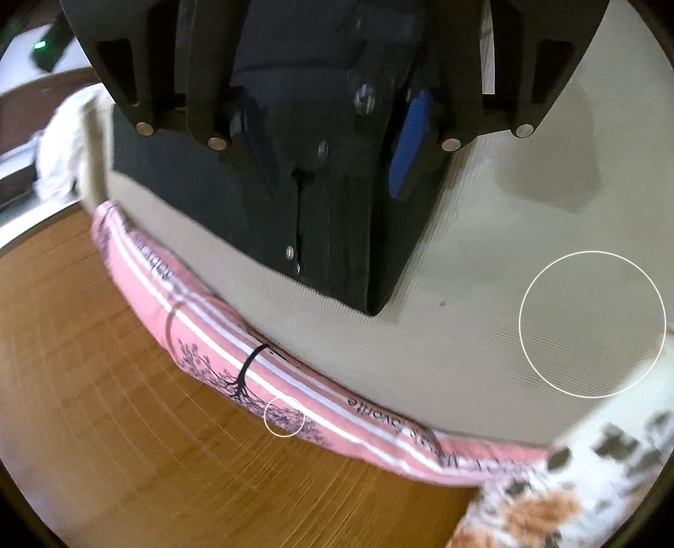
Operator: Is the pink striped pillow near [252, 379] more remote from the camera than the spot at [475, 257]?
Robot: yes
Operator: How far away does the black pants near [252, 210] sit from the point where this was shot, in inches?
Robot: around 9.8 inches
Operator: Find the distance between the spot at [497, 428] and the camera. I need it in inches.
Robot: around 8.3 inches
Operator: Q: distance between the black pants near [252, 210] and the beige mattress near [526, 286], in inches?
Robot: around 10.1 inches
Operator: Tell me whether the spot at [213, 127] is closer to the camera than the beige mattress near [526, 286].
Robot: yes
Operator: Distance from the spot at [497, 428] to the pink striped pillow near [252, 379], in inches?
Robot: around 11.8 inches
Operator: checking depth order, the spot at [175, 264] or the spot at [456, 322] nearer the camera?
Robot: the spot at [456, 322]
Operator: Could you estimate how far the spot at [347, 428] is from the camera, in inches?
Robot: around 9.7 inches
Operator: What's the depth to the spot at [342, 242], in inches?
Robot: around 7.7 inches
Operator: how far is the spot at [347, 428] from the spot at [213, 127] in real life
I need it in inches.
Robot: around 11.5 inches
